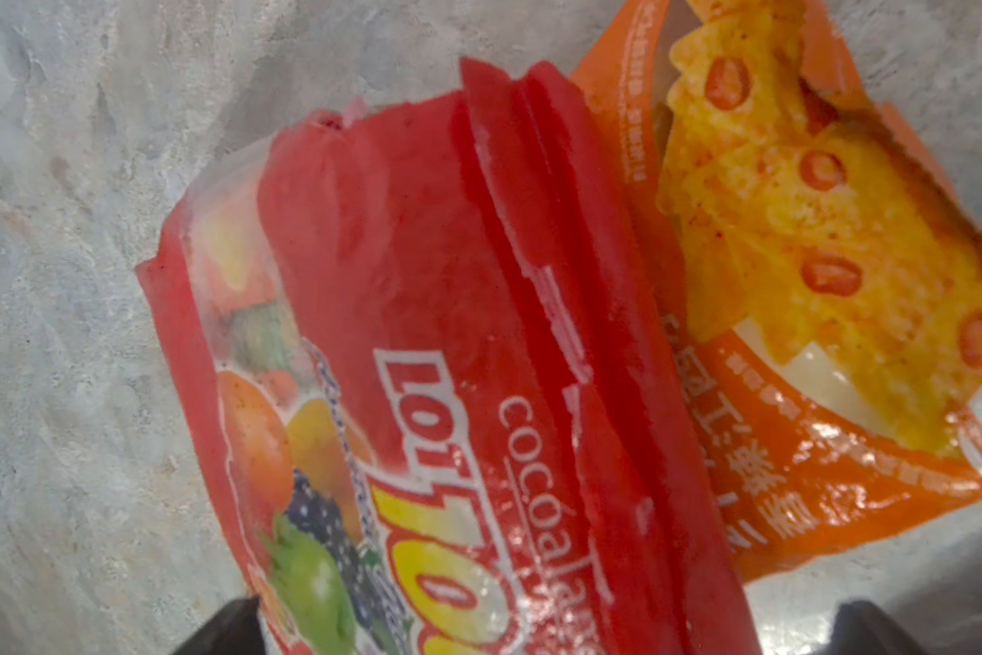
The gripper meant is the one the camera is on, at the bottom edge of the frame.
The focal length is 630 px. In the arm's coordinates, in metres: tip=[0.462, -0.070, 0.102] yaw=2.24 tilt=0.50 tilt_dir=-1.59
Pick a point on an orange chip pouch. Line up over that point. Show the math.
Orange chip pouch: at (868, 296)
Spot straight below the gripper: (562, 637)
Offset right in the picture: about 0.040 m
Offset up in the picture: about 0.045 m
Picture right, in the arm's axes = (cos(yaw), sin(yaw)) = (cos(2.24), sin(2.24)) = (-0.620, 0.784)
Picture up, in the arm's axes = (-sin(yaw), cos(yaw)) = (-0.784, -0.620)
Move = offset right * picture right + offset up * picture up = 0.040 * (-0.620, 0.784) + 0.045 * (-0.784, -0.620) = (-0.060, 0.003) m
New position = tip + move = (0.462, -0.070) + (-0.060, 0.003) = (0.402, -0.067) m
Length of the move = sqrt((-0.060)^2 + 0.003^2) = 0.060 m
Lined up already (within 0.02 m)? 0.060 >= 0.02, so no
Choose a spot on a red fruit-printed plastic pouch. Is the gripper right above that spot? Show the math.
Red fruit-printed plastic pouch: at (476, 395)
Spot straight below the gripper: (562, 637)
Offset right in the picture: about -0.015 m
Offset up in the picture: about 0.033 m
Picture right, in the arm's axes = (cos(yaw), sin(yaw)) = (cos(2.24), sin(2.24)) = (-0.620, 0.784)
Picture up, in the arm's axes = (-sin(yaw), cos(yaw)) = (-0.784, -0.620)
Move = offset right * picture right + offset up * picture up = -0.015 * (-0.620, 0.784) + 0.033 * (-0.784, -0.620) = (-0.017, -0.032) m
New position = tip + move = (0.462, -0.070) + (-0.017, -0.032) = (0.445, -0.102) m
Length of the move = sqrt((-0.017)^2 + (-0.032)^2) = 0.036 m
Lined up (within 0.02 m)? 0.036 >= 0.02, so no
